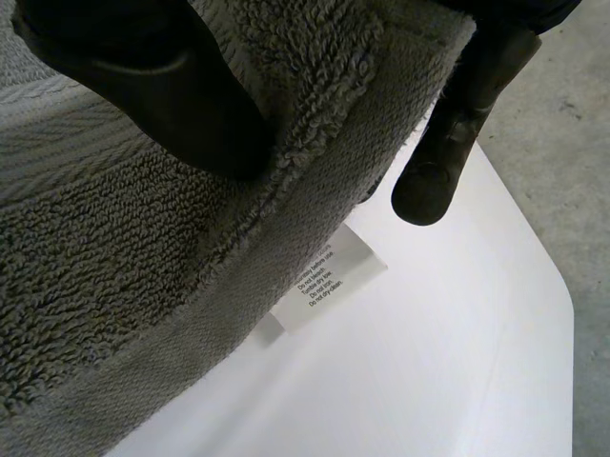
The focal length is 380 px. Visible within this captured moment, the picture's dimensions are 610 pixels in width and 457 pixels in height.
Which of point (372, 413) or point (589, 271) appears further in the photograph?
point (589, 271)

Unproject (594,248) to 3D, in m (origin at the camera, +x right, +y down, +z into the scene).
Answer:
(0.387, 0.030, 0.492)

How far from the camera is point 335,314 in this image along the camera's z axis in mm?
199

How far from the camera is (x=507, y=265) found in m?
0.391

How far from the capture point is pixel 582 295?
523 mm

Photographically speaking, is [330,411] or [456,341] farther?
[456,341]

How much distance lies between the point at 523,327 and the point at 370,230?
0.218 metres

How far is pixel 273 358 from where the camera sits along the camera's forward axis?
0.164 m

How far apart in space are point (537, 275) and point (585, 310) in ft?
0.519

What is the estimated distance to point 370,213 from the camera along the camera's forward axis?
0.851 ft

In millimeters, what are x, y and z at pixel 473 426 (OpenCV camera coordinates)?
(110, 129, 239)

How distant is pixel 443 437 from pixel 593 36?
0.454 metres

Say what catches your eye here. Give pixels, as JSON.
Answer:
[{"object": "care label", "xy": [328, 277]}]

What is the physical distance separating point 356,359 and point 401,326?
4.9cm

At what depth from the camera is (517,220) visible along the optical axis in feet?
1.606

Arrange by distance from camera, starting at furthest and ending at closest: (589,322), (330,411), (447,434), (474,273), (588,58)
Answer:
1. (589,322)
2. (588,58)
3. (474,273)
4. (447,434)
5. (330,411)

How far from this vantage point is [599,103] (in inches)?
16.97

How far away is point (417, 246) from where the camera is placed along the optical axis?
0.283 meters
